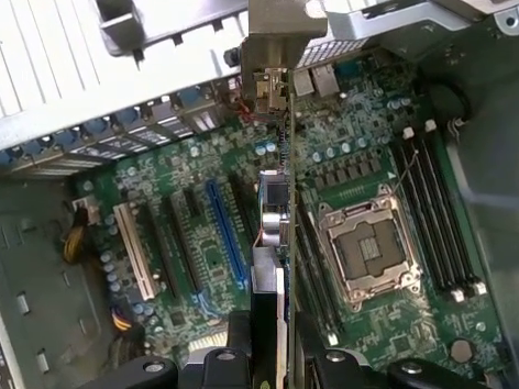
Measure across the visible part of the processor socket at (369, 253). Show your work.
Physical size ≈ 8.0 cm
Endpoints: (355, 206), (381, 292)
Apparent size = √((381 − 355)² + (292 − 206)²) = 90 px
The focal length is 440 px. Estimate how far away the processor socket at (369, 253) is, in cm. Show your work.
Distance = focal length × physical size ÷ apparent size = 440 × 8.0 ÷ 90 = 39.1 cm
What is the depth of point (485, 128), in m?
0.315
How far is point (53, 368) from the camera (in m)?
0.277
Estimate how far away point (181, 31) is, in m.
0.399
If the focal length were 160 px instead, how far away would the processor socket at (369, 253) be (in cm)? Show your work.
Distance = focal length × physical size ÷ apparent size = 160 × 8.0 ÷ 90 = 14.2 cm
